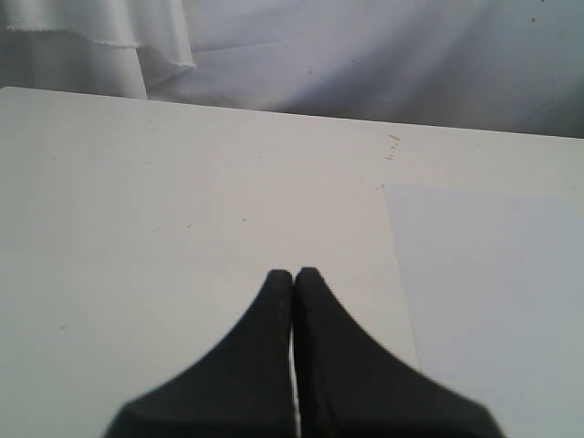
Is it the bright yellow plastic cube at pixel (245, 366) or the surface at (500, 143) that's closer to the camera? Not in the image.
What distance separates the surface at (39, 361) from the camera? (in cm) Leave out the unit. 31.6
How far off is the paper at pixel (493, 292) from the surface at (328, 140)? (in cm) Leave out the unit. 31.9
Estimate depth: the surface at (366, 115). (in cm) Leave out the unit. 89.1
